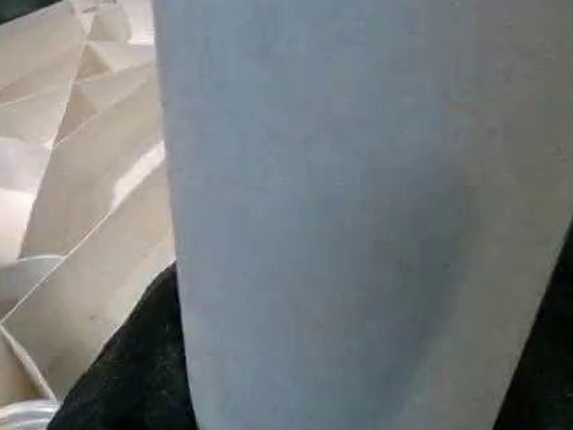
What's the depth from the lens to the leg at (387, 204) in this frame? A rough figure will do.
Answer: Somewhere near 2 inches.
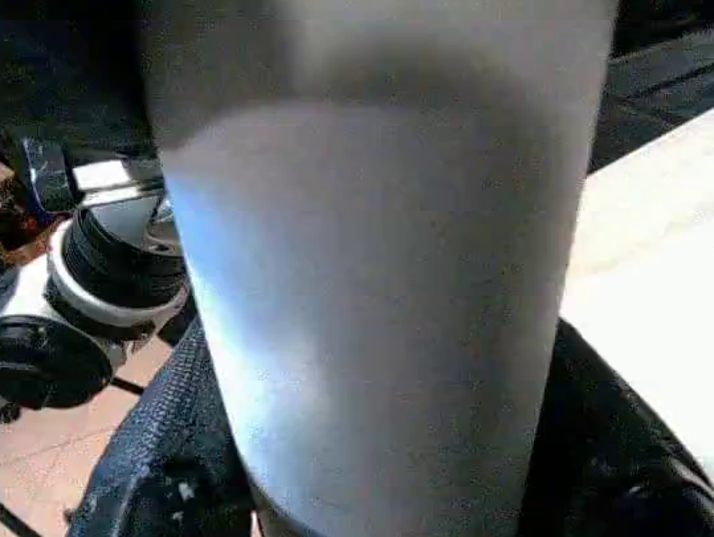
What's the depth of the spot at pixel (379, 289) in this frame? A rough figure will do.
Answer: Somewhere near 2 inches.
